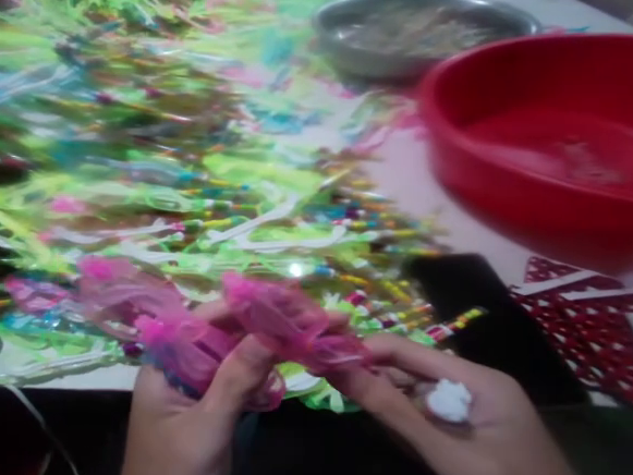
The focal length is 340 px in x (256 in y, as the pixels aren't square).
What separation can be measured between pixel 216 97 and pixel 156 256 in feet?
1.20

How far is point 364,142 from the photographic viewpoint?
0.55 meters

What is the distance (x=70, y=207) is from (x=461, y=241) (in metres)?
0.43

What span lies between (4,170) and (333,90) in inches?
22.04

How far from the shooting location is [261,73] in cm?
62.7

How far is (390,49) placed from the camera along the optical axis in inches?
24.19

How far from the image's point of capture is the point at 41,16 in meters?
0.51

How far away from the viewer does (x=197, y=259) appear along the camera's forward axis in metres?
0.30

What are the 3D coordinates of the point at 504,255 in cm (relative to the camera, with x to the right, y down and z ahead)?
(18.8, 2.1, 47.4)

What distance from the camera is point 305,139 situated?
1.722 feet

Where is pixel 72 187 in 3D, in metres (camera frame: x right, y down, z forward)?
(-0.208, -0.053, 0.251)

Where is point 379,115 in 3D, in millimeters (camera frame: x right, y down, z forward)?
(97, -253, 576)

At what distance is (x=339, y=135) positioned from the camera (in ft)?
1.78

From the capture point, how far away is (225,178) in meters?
0.33

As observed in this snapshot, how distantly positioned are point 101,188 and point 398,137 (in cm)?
45.5

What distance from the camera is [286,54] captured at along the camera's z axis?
26.19 inches
